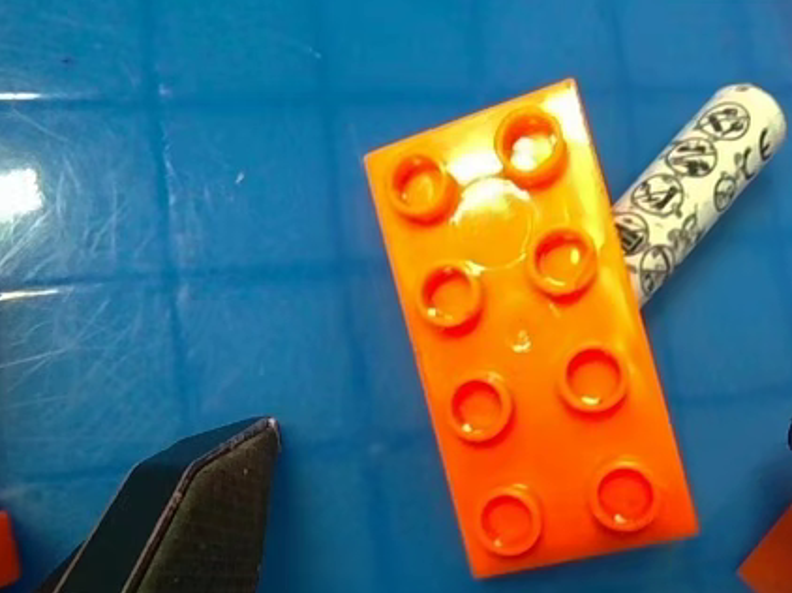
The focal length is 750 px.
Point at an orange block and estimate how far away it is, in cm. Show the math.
Pixel: (530, 325)
Edges: (470, 115), (587, 556)
Span in pixels = sqrt((587 - 470)**2 + (556 - 115)**2) = 456 px
Actual span ~ 6.1 cm
Distance = focal length * actual span / span in pixels = 750 * 6.1 / 456 = 10.0 cm
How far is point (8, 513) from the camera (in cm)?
9.9
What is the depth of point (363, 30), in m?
0.12
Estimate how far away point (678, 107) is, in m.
0.13
